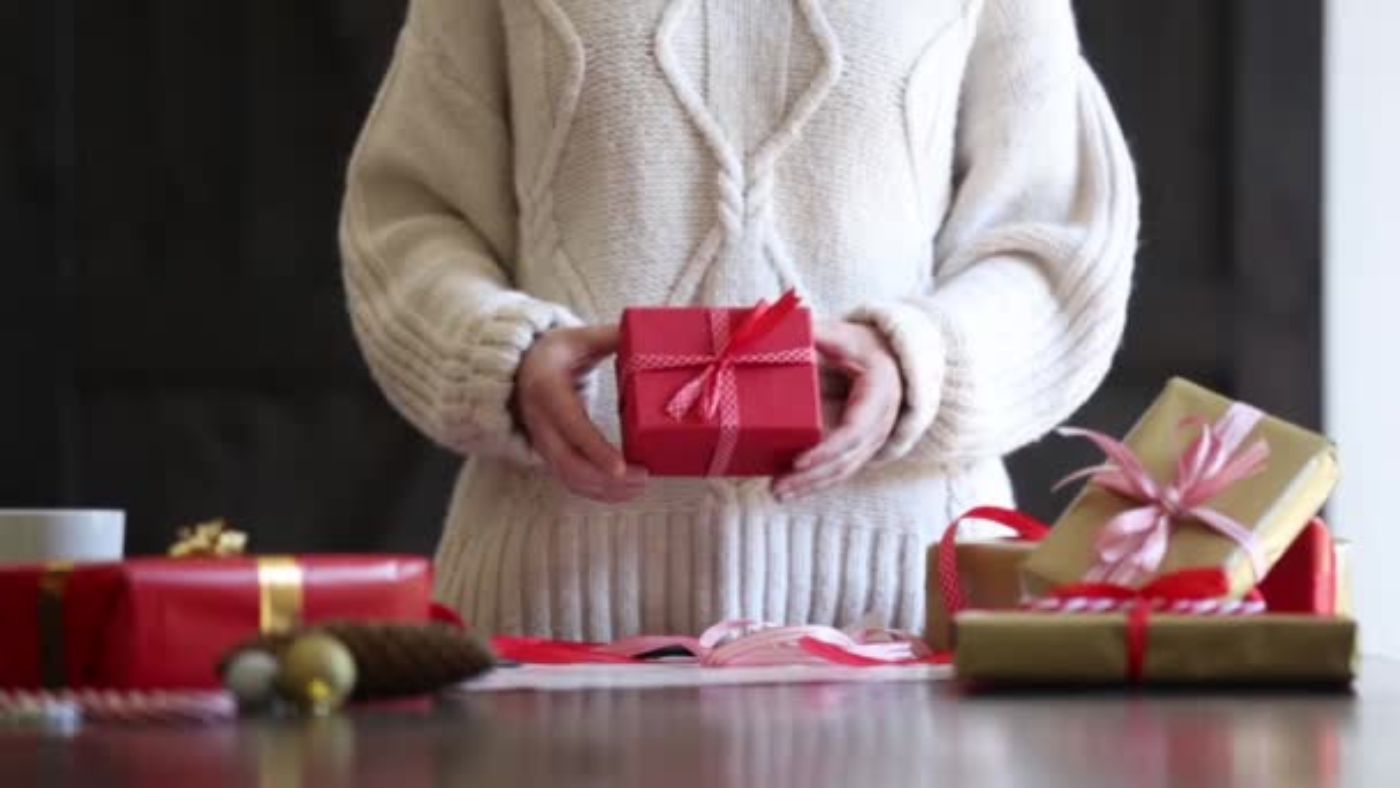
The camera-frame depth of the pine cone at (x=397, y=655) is 172cm.
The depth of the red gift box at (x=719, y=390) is 213cm.
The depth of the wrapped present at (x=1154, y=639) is 185cm.
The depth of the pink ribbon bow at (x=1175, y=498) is 198cm.
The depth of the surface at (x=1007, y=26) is 258cm.
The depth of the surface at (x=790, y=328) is 214cm.
